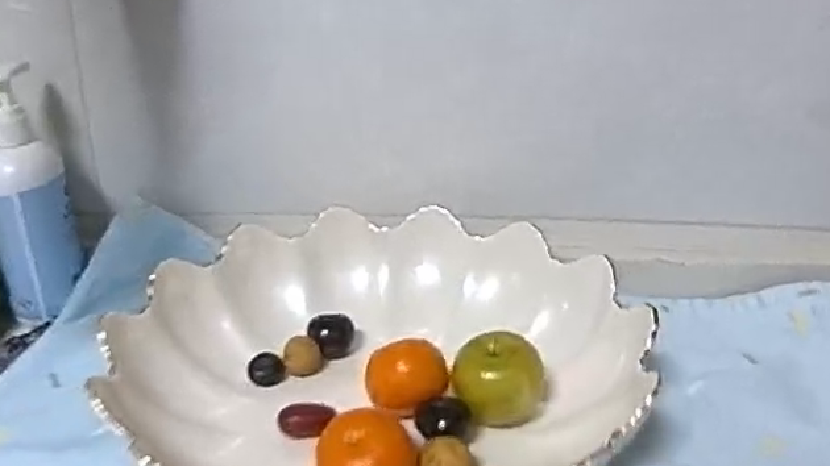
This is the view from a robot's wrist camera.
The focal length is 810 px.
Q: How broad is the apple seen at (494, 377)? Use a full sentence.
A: The breadth of the apple seen at (494, 377) is about 4.7 centimetres.
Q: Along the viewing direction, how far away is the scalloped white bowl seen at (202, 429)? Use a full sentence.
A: The scalloped white bowl seen at (202, 429) is at a depth of 42.1 centimetres.
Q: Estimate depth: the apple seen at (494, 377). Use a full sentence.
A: The camera sees the apple seen at (494, 377) at a depth of 40.1 centimetres.
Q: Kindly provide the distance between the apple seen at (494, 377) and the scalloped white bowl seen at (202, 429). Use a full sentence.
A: The actual distance between the apple seen at (494, 377) and the scalloped white bowl seen at (202, 429) is close to 15.6 centimetres.
